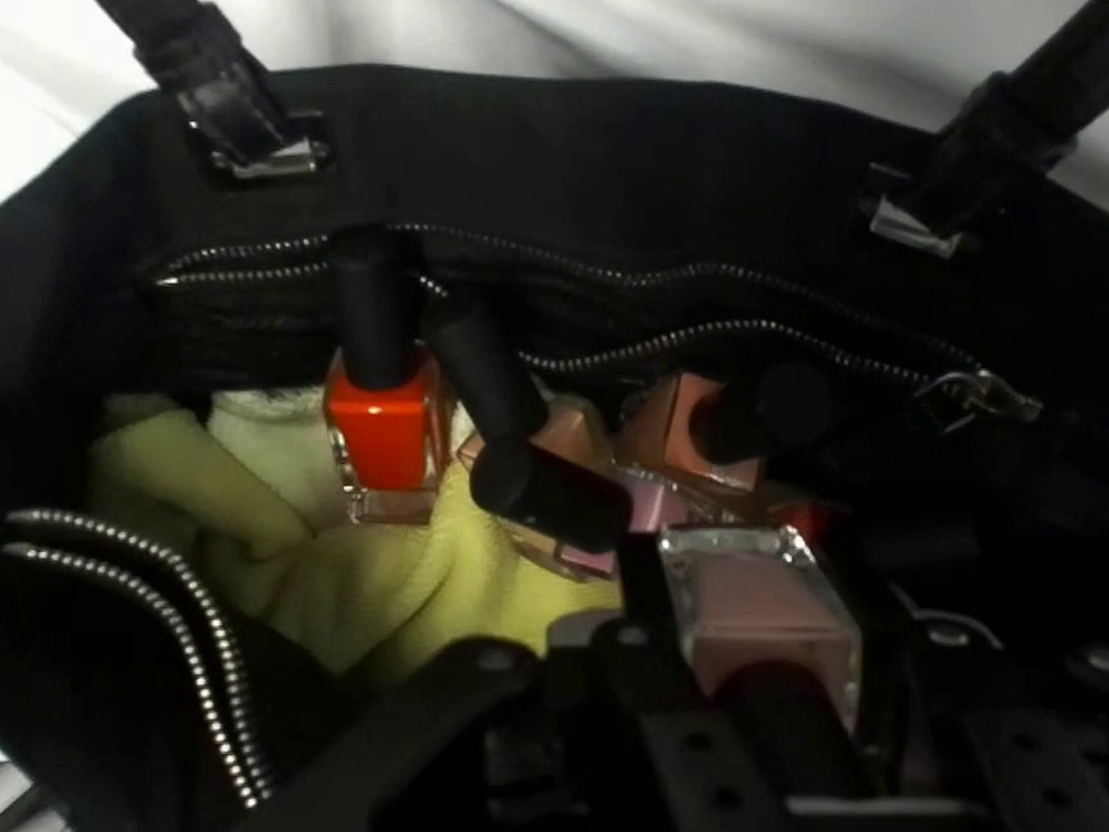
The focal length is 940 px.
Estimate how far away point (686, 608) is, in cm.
14.8
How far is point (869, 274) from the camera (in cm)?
19.3
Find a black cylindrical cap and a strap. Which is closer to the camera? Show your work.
Black cylindrical cap: pixel (537, 487), depth ~ 19.3 cm
Strap: pixel (201, 65), depth ~ 16.5 cm
Compare the depths: 16.5 < 19.3
Answer: strap
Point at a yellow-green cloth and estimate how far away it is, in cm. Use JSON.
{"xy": [372, 593], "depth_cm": 24.0}
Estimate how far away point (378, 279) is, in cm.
20.4
